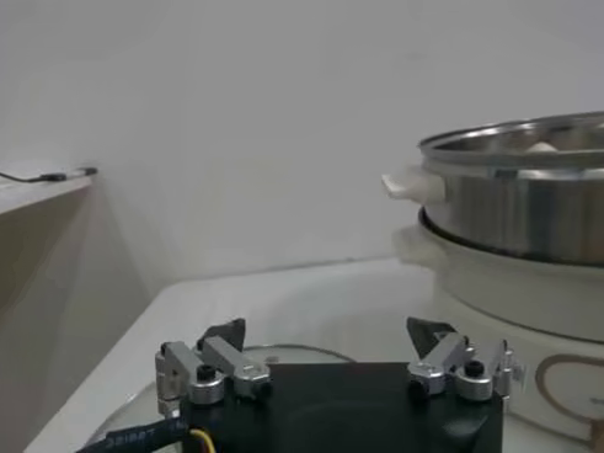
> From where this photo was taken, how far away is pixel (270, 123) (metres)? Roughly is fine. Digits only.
0.66
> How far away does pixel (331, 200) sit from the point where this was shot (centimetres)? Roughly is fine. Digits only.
69
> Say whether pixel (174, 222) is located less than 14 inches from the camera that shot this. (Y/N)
N
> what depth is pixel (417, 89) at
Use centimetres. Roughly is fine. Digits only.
63
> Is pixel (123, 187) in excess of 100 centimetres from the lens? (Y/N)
N
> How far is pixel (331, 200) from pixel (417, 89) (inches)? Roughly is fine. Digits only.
9
